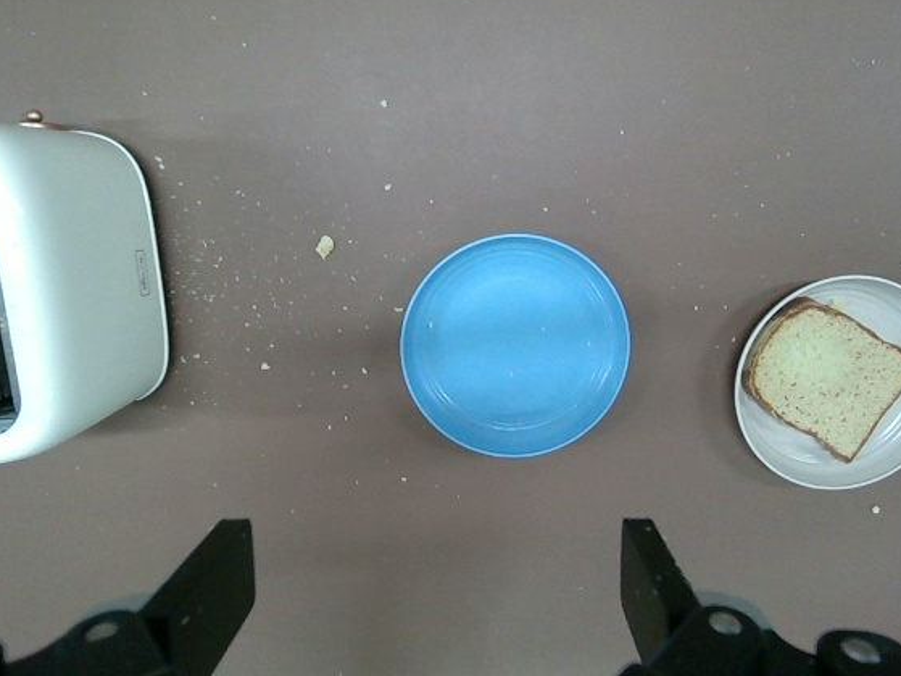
To give the toaster more sideways clearance from the brown crust, which way should the toaster be slid in the image, left or right?
left
If I put my fingers on the right side of the toaster, from the camera's view, are they between the toaster and the brown crust?
yes
